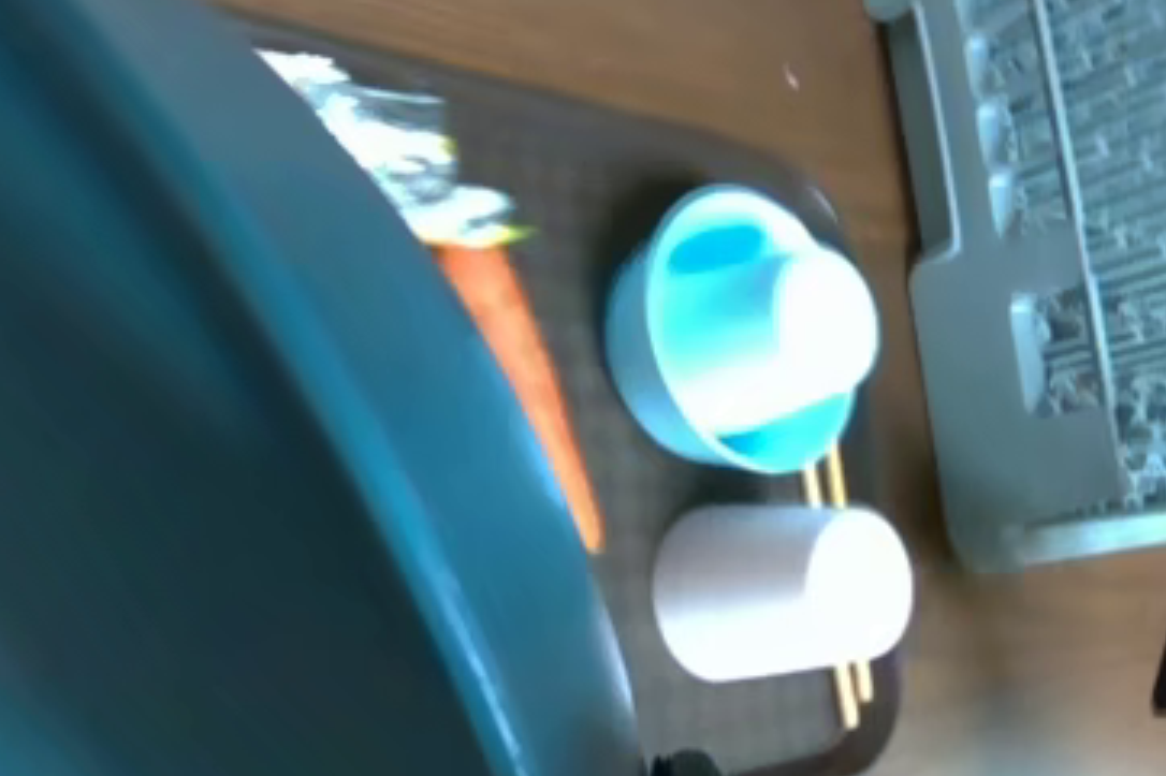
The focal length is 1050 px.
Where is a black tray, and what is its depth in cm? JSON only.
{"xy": [594, 169], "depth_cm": 46.1}
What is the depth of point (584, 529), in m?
0.418
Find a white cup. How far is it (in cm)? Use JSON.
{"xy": [781, 577], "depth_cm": 39.9}
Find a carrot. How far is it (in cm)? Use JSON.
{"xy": [487, 272], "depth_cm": 38.5}
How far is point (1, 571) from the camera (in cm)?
12.7
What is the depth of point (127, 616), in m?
0.123
